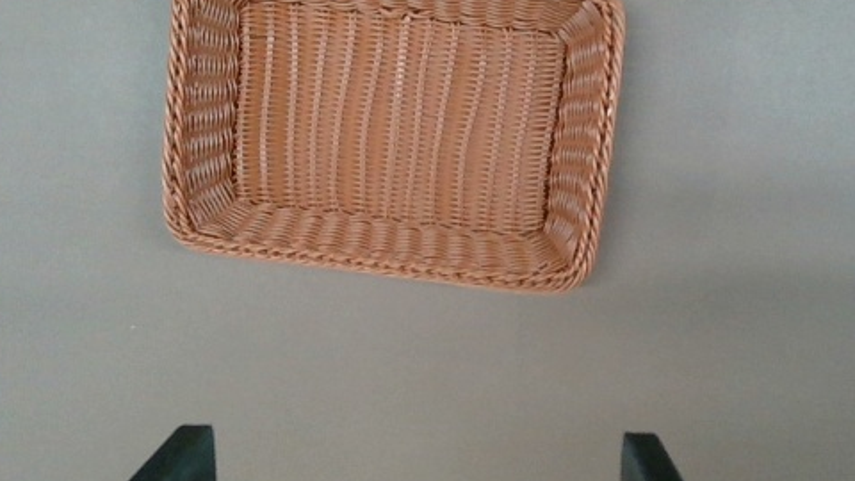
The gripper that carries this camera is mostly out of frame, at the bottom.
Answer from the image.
Measured along the approach axis, the fingertips are short of the brown basket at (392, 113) by 43.4 centimeters.
Viewed through the wrist-mounted camera, the brown basket is displaced vertically from the gripper's boresight by 10.6 centimeters up.
Relative to the end effector, the brown basket falls on the left.
